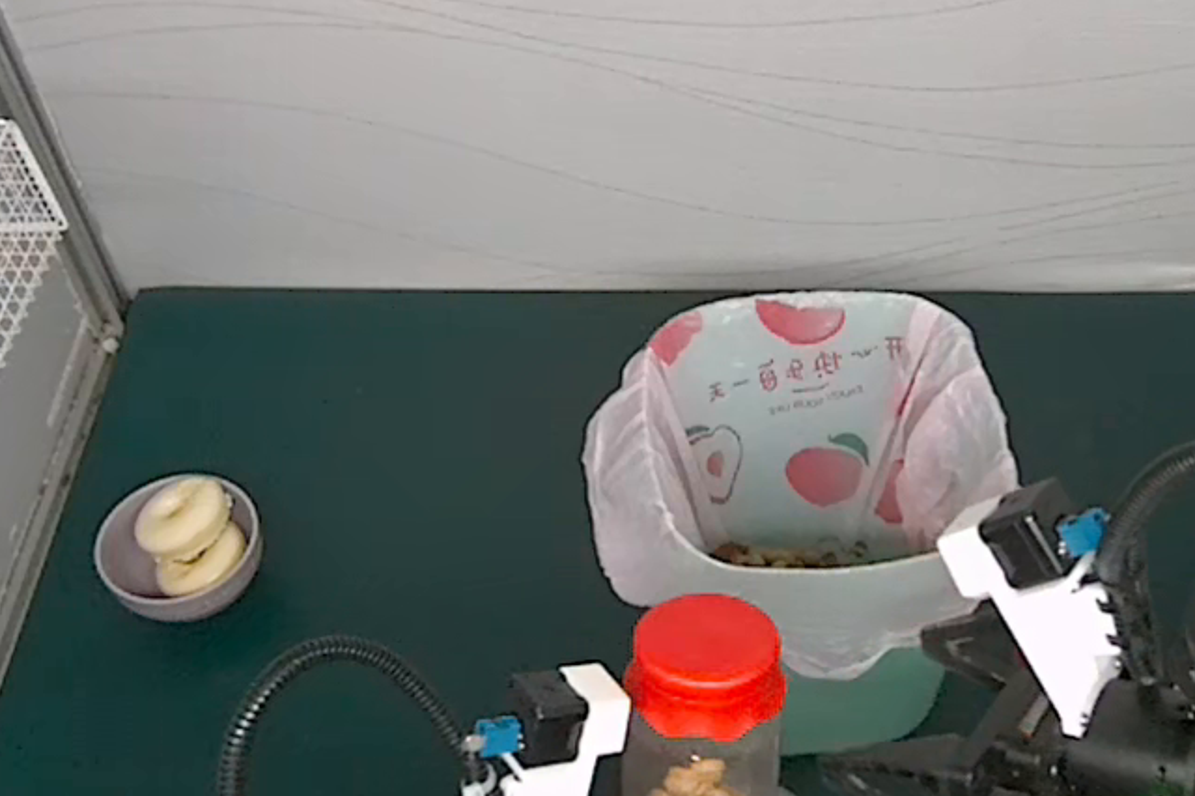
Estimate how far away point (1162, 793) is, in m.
0.514
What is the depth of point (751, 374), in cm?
90.4
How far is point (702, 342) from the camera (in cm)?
87.3
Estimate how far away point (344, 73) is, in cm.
108.3
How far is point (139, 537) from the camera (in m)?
0.991
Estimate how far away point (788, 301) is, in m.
0.881
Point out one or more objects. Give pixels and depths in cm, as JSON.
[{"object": "grey bowl with buns", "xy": [180, 548], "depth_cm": 98.5}]
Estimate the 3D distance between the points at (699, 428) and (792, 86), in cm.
36.1
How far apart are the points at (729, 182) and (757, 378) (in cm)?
33.6
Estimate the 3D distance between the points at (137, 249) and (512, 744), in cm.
82.9
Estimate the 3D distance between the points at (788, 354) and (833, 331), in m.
0.034
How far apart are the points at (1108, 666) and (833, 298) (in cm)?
38.7
